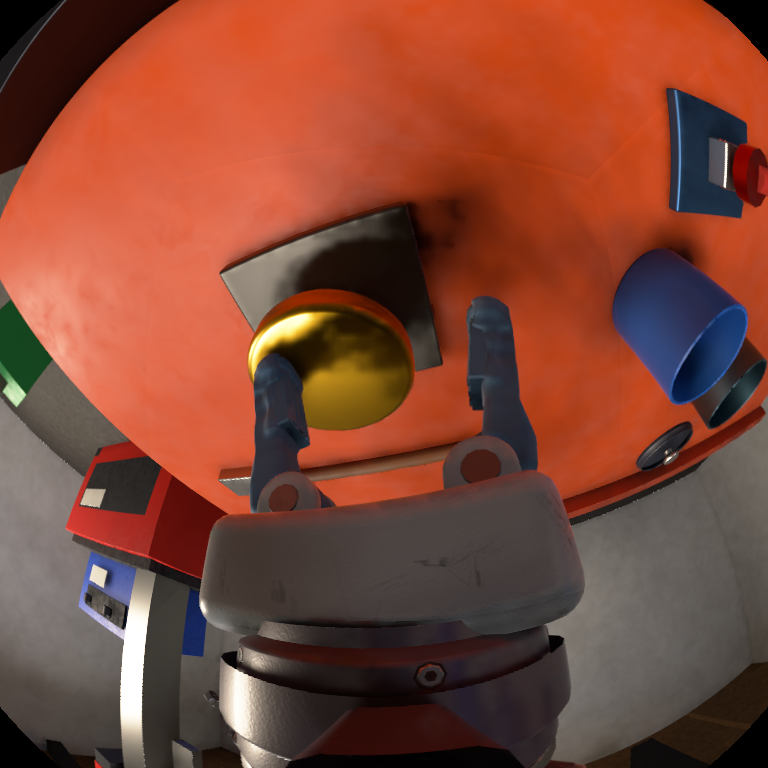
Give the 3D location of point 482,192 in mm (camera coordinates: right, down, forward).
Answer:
(52, -101, 132)

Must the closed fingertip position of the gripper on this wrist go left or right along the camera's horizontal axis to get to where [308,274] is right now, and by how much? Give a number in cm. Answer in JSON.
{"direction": "left", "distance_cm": 3.8}

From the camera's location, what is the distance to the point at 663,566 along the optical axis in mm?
2570

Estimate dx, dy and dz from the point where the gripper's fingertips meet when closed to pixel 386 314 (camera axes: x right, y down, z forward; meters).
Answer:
(0.004, -0.013, 0.001)

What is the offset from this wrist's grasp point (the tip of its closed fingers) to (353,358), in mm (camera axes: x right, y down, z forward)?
(-10, 5, 6)

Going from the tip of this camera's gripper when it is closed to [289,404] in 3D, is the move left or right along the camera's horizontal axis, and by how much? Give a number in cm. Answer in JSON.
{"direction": "left", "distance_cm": 3.0}

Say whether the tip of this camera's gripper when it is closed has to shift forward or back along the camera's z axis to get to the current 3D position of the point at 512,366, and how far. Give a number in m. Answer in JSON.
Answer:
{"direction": "back", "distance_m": 0.038}

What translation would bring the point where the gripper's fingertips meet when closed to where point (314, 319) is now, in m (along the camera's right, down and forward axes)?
(-0.024, -0.009, -0.008)

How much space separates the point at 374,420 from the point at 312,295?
2.88 inches

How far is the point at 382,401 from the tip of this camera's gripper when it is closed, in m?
0.036

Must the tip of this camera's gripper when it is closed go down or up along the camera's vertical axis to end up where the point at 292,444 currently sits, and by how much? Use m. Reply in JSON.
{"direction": "down", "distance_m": 0.037}

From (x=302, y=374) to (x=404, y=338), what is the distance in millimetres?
48

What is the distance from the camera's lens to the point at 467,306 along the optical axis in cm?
18.3

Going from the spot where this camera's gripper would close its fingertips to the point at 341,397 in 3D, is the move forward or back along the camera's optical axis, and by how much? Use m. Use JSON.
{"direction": "forward", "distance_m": 0.023}

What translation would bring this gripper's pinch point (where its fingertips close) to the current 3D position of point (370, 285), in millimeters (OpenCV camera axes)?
(-5, -38, 37)

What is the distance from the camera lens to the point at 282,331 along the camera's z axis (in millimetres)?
117

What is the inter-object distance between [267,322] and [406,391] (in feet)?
0.232

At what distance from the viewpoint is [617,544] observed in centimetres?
318.4

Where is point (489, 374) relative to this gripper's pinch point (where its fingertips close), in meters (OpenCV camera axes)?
(0.033, 0.013, -0.039)

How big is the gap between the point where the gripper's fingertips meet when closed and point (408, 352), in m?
0.015
